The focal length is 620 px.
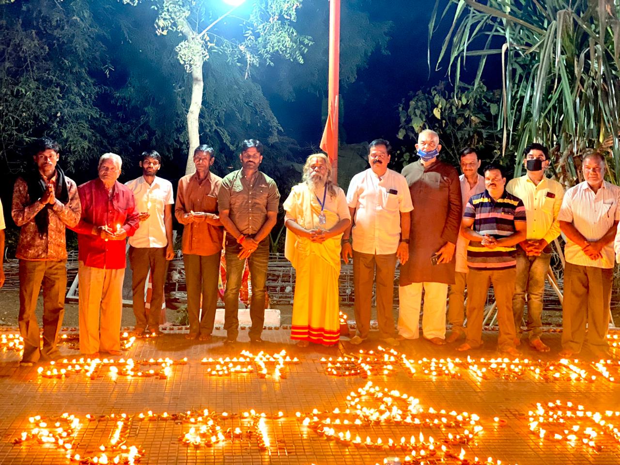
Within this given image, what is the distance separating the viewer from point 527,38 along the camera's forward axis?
6.12m

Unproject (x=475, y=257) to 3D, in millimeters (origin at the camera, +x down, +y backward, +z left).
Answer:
(216, -5352, -1432)

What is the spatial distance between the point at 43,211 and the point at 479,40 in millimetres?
14814

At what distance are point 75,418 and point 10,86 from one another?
795 cm

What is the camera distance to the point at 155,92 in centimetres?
1188

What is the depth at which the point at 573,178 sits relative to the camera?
600 centimetres

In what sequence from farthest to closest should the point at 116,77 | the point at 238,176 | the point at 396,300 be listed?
the point at 116,77, the point at 396,300, the point at 238,176

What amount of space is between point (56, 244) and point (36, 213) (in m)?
0.28

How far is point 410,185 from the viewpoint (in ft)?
18.7

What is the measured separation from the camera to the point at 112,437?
351cm

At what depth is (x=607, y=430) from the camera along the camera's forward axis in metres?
3.77

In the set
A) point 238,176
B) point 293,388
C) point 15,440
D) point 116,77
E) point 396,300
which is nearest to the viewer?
point 15,440

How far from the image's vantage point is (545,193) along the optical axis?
18.0 ft

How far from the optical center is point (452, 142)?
11.2 metres

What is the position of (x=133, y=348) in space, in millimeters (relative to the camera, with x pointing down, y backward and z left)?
(989, -5289, 1507)

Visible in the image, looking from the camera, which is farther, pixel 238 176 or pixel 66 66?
pixel 66 66

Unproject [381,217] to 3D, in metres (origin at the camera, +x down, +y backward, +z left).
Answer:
(-0.13, -5.48, -0.64)

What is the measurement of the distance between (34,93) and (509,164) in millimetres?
8230

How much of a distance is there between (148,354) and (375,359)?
1.88 meters

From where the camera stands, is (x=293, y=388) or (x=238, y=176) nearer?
(x=293, y=388)

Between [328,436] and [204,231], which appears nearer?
[328,436]

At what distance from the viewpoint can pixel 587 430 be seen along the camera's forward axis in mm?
3723

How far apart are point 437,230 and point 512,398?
1736 millimetres
